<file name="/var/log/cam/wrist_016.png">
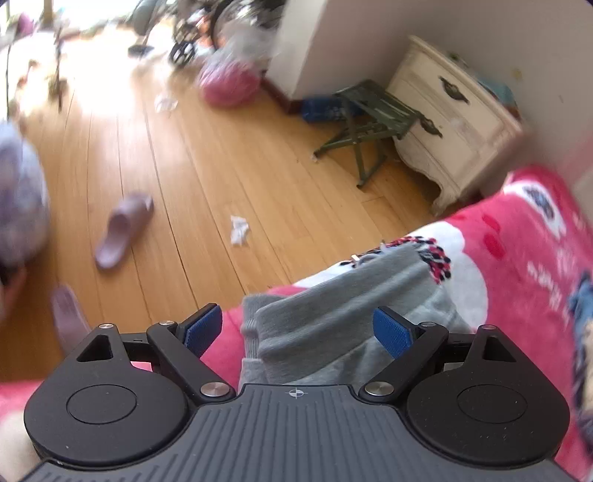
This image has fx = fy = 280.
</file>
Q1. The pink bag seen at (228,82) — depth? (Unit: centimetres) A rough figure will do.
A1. Roughly 94cm.

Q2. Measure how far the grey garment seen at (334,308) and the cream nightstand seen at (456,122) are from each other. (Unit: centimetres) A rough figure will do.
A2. Roughly 96cm.

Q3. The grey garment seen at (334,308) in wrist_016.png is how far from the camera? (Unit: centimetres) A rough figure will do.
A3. Roughly 16cm.

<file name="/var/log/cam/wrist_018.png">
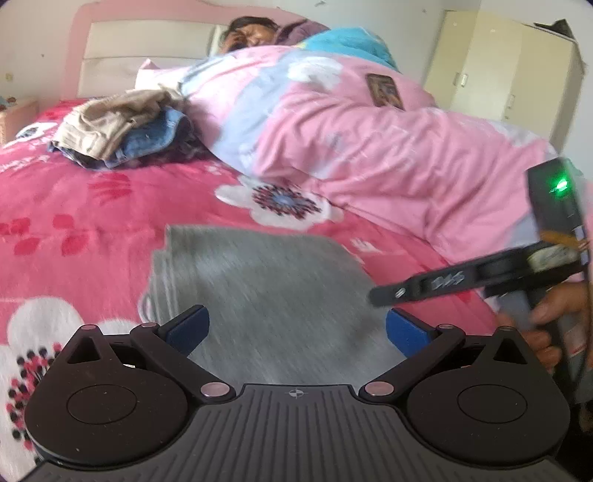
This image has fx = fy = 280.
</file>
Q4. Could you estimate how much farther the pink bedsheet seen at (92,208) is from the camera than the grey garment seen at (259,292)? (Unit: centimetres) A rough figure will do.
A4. Roughly 12cm.

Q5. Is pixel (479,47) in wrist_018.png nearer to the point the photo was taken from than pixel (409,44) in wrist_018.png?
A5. Yes.

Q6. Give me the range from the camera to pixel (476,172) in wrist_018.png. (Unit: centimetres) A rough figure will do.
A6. Roughly 35cm.

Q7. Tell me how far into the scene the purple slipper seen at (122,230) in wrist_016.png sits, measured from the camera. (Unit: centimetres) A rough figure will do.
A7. Roughly 63cm.

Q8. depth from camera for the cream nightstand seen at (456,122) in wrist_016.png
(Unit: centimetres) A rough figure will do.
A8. Roughly 81cm.

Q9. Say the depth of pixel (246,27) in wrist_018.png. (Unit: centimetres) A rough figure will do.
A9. Roughly 81cm.

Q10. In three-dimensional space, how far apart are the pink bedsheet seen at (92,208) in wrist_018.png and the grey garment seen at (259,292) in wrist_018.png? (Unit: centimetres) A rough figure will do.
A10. Roughly 32cm.

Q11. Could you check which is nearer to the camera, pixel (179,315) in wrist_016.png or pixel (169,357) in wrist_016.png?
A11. Pixel (169,357) in wrist_016.png.

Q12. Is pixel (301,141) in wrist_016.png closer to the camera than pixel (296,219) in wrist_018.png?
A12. No.

